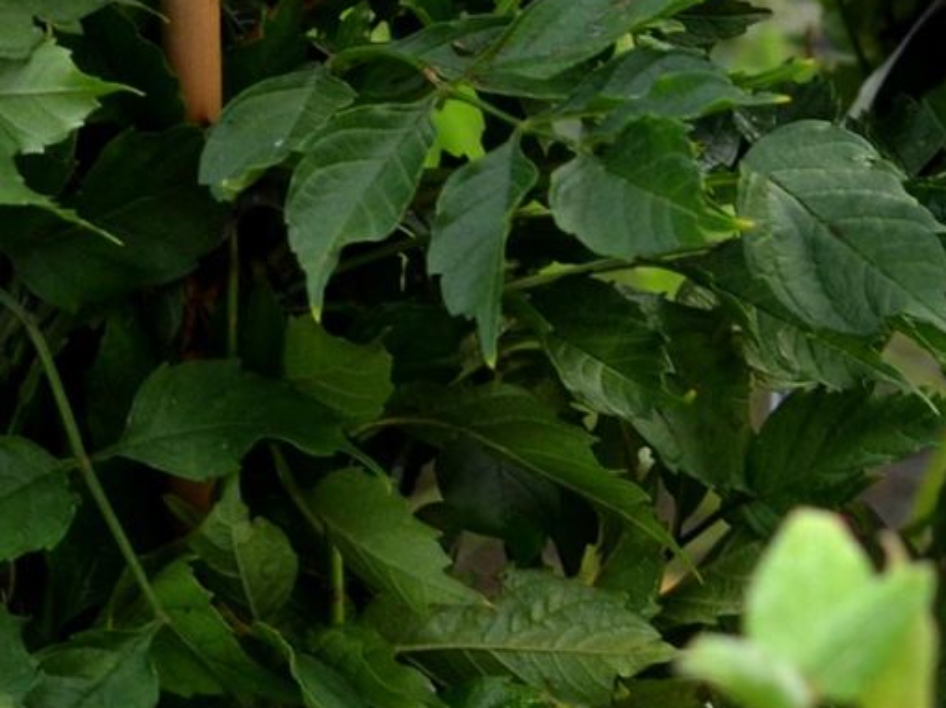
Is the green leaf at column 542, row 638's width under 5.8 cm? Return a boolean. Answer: True
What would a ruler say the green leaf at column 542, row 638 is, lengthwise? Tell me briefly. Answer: Roughly 5.5 cm at its longest.
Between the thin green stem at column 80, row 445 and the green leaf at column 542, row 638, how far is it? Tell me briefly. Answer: That's roughly 10.7 cm.
